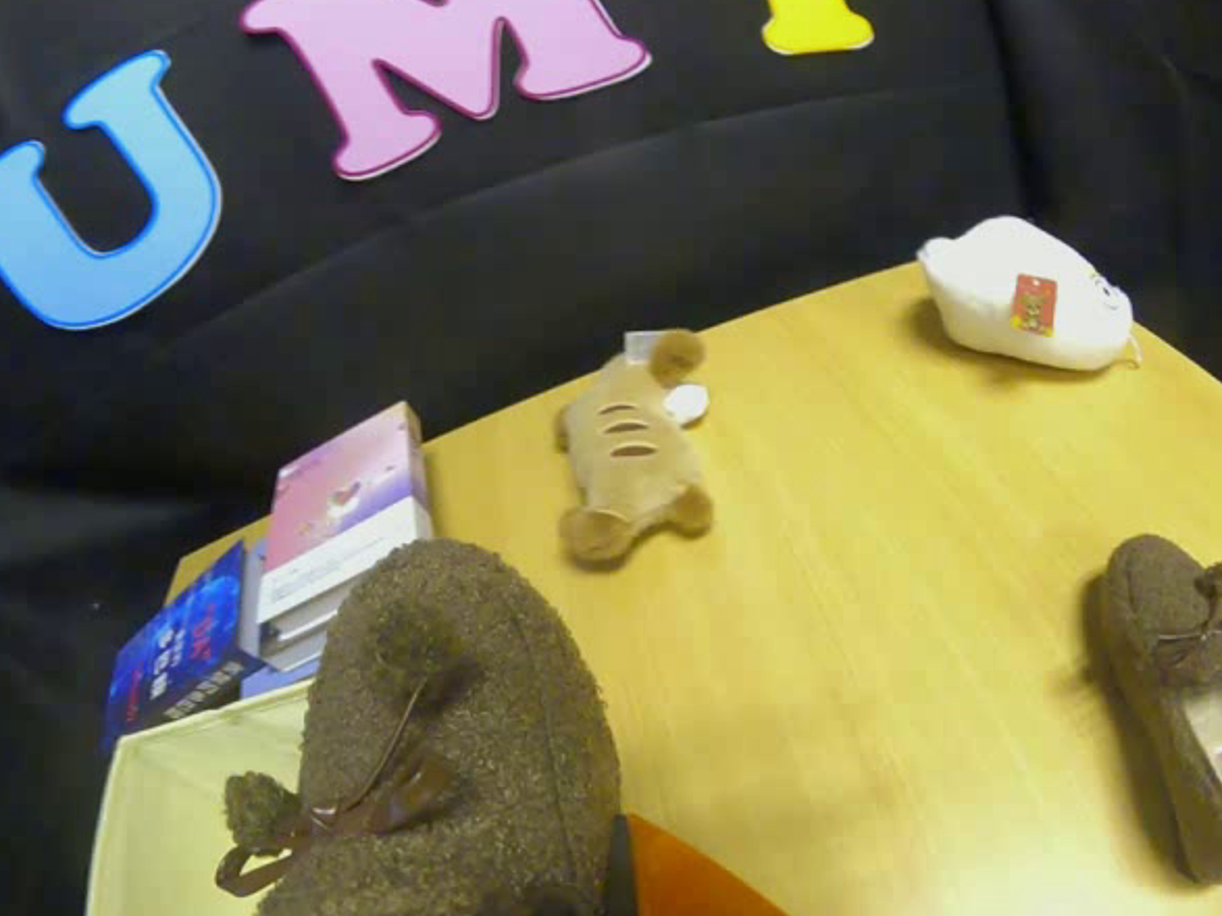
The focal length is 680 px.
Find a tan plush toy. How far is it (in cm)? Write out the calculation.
Location: (619, 434)
Edges: (564, 449), (687, 443)
Apparent span = √((687 - 564)² + (449 - 443)²) = 123 px
Actual span ≈ 10.1 cm
Distance from the camera = focal length × actual span / apparent span = 680 × 10.1 / 123 = 55.8 cm
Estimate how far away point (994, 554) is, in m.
0.41
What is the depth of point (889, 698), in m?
0.37
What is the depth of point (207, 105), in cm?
45.3
